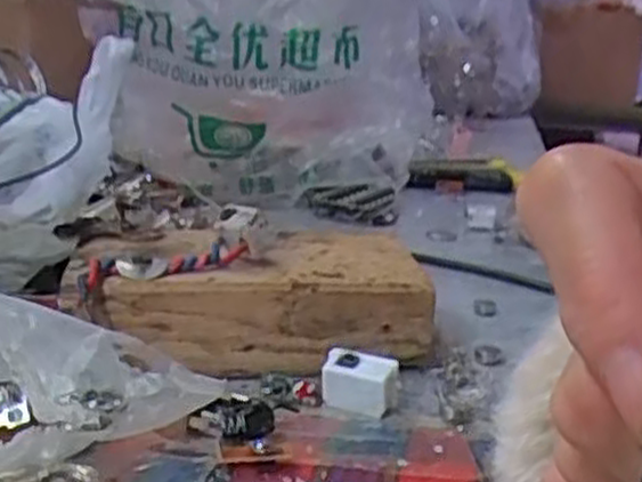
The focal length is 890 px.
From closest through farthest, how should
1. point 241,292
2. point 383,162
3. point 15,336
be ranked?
1. point 15,336
2. point 241,292
3. point 383,162

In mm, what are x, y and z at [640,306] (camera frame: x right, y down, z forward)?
(44, 9, 123)

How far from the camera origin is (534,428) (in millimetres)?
210

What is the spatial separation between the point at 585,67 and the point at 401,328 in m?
1.33

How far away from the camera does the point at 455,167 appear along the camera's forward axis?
75.8cm

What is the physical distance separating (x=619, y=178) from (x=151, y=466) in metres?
0.18

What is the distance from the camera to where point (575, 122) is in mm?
1480

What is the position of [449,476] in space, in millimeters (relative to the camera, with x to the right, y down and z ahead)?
(40, 73, 277)

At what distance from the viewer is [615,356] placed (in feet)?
0.41

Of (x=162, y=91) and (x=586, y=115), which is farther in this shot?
(x=586, y=115)

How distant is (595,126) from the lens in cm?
153.0

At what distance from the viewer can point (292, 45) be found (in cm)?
58.3

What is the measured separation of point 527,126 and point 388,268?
0.98 metres

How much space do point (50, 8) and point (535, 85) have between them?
3.038 feet

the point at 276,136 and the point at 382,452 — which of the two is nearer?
the point at 382,452

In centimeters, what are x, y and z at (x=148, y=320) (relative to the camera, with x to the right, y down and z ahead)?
(-6.5, 3.0, 33.7)

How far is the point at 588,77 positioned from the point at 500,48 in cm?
32.9

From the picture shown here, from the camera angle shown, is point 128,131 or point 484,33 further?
point 484,33

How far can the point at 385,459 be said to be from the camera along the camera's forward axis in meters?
0.29

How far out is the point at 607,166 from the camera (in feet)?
0.46

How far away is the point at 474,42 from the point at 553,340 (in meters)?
1.06

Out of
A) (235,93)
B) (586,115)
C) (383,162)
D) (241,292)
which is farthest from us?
(586,115)

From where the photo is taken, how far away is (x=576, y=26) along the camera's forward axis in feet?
5.19
